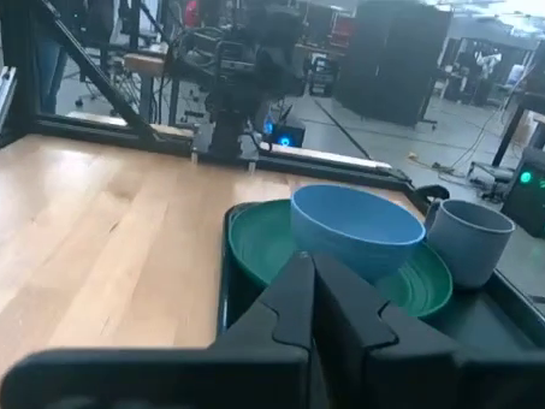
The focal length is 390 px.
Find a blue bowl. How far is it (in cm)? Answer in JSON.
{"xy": [371, 249], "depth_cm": 36.9}
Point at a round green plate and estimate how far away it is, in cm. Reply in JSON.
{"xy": [419, 286], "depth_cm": 43.1}
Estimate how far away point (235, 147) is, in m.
0.73
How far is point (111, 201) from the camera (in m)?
0.51
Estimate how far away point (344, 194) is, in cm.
49.8
